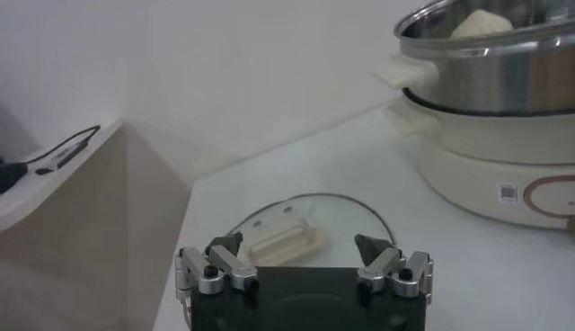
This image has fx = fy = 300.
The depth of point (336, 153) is 597 millimetres.
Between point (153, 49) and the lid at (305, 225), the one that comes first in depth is the lid at (305, 225).
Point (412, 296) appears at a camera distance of 143 millimetres.
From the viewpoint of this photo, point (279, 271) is 163 millimetres away.
